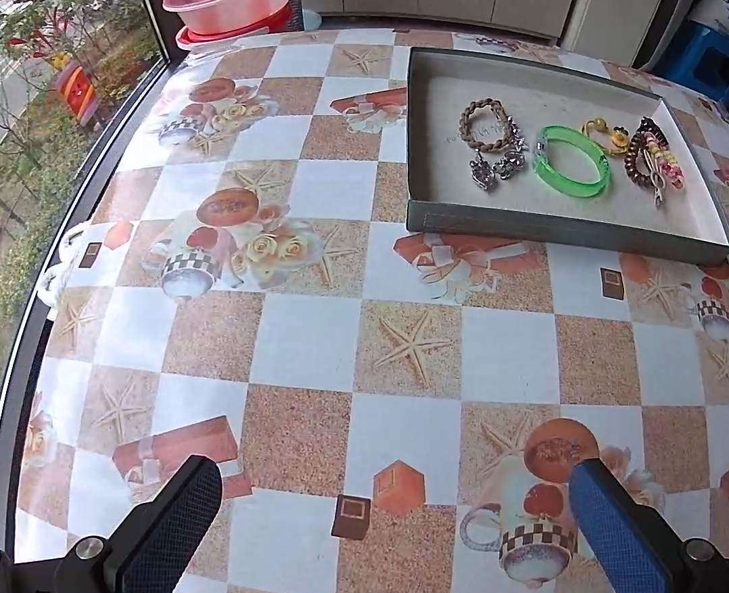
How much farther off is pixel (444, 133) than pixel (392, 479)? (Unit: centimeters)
Approximately 11.7cm
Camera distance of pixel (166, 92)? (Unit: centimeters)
Approximately 39.9cm
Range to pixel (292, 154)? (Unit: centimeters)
Approximately 34.1cm
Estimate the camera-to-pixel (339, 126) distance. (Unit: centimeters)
Approximately 35.6cm
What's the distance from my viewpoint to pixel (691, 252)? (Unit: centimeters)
Approximately 26.8cm
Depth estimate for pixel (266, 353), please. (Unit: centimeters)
Approximately 26.1cm
